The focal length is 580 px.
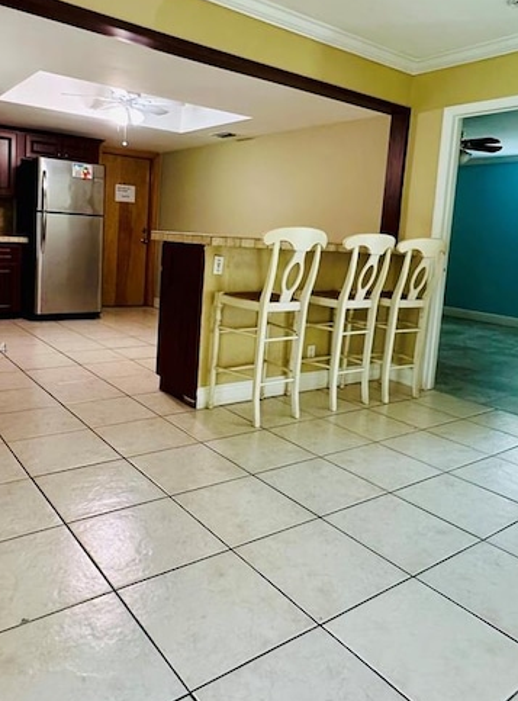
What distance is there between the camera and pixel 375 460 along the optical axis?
9.79 feet

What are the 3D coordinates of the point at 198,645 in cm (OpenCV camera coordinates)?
(-16, 80, 159)

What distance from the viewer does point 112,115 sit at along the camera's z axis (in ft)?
19.5

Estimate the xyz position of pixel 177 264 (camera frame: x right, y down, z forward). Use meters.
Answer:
(-0.53, -0.56, 3.83)

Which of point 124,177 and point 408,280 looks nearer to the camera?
point 408,280

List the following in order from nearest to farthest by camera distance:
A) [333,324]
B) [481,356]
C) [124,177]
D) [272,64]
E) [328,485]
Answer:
1. [328,485]
2. [272,64]
3. [333,324]
4. [481,356]
5. [124,177]

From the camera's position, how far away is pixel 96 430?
322 cm

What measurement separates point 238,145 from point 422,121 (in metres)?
2.98

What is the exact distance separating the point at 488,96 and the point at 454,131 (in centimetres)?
36

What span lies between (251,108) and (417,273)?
228cm

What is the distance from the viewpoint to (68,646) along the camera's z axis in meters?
1.57

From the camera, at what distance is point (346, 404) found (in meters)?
4.04

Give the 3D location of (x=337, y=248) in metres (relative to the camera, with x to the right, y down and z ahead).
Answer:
(0.53, -0.68, 3.83)

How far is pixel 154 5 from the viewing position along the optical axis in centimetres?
314

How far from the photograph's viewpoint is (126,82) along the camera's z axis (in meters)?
4.69

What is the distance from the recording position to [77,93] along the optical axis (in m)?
5.65

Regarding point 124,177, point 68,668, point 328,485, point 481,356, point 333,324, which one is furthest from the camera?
point 124,177

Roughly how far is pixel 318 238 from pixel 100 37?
1.78 metres

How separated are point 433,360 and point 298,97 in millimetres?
2386

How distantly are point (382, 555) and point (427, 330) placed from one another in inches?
105

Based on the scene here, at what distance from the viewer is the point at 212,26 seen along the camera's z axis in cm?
337

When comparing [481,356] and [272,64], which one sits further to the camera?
[481,356]

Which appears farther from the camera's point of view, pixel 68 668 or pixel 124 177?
pixel 124 177
